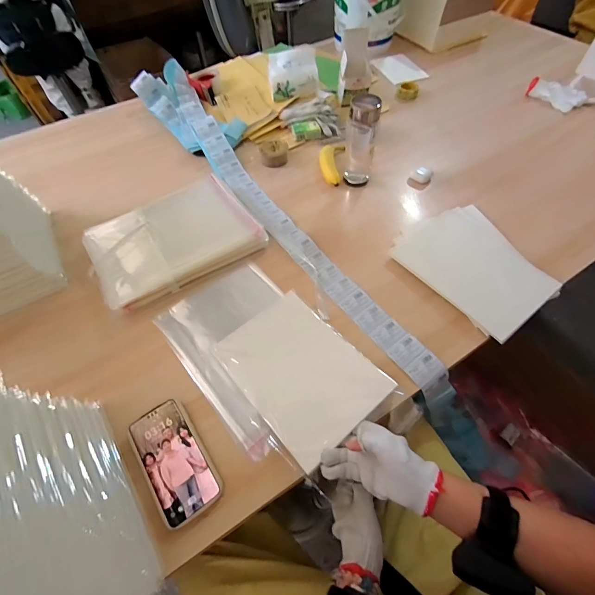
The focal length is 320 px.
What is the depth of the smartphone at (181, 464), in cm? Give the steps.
Opposite edges: (147, 412), (199, 514)
Physical size across the line of sight ≈ 16.8 cm
Size in the image = √((199 − 147)² + (514 − 412)²) = 114 px
Depth = focal length × physical size / size in the image = 320 × 16.8 / 114 = 47.2 cm
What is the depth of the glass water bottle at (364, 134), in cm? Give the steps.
Opposite edges: (368, 92), (354, 186)
Physical size across the line of sight ≈ 21.5 cm
Size in the image = √((368 − 354)² + (186 − 92)²) = 95 px
Depth = focal length × physical size / size in the image = 320 × 21.5 / 95 = 72.4 cm
